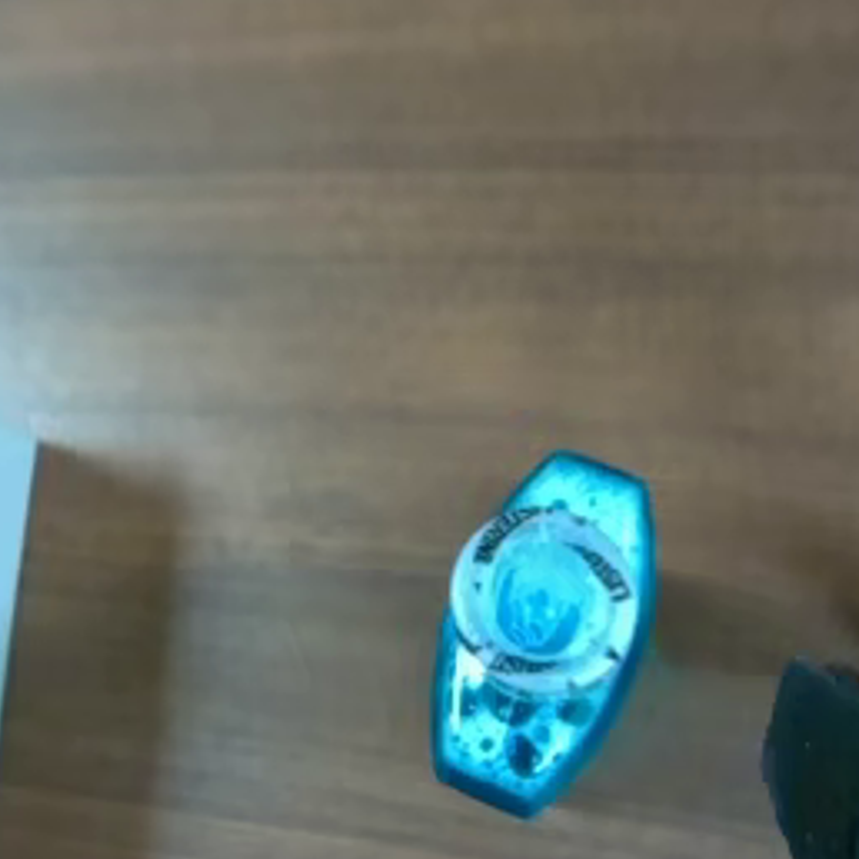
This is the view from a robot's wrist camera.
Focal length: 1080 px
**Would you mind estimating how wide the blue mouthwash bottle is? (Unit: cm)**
3.2 cm

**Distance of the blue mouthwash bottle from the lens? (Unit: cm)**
18.5 cm

